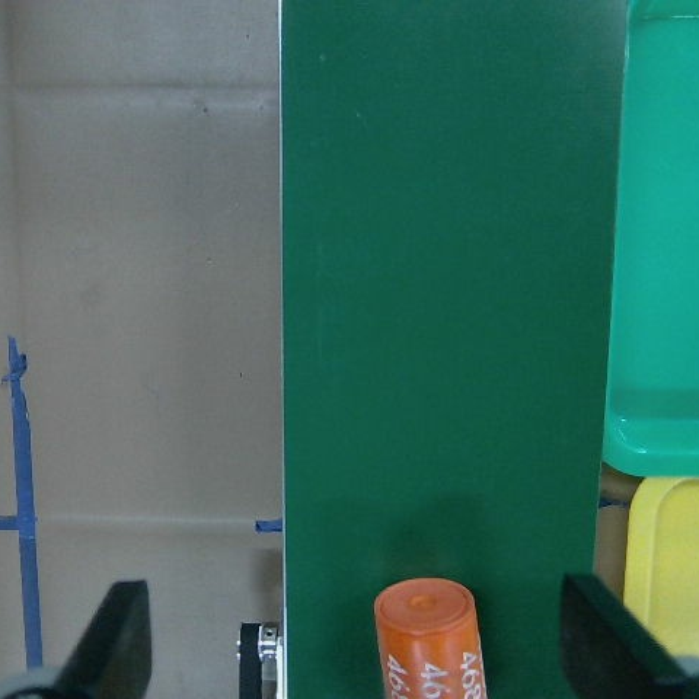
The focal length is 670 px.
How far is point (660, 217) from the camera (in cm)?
36.5
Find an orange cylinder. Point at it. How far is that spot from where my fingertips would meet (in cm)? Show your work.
Where the fingertips would meet: pixel (352, 597), depth ≈ 16.0 cm
Orange cylinder: pixel (425, 615), depth ≈ 28.5 cm
Forward = object depth − fingertip depth = 28.5 − 16.0 = 12.5 cm
Right of the fingertips ≈ 4.0 cm
Down from the fingertips ≈ 5.5 cm
Total distance = √(forward² + right² + down²) = √(12.5² + 4.0² + 5.5²) = 14.2 cm
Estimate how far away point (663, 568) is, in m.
0.39
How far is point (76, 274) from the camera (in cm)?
38.1
